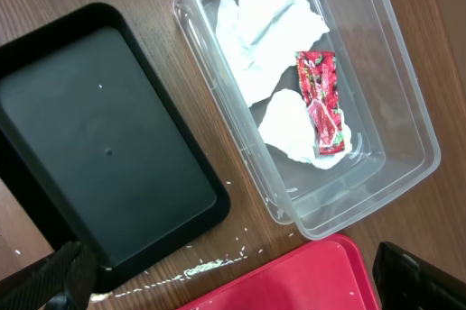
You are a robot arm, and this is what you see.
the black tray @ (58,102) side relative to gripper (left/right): left
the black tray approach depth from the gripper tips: 24.9 centimeters
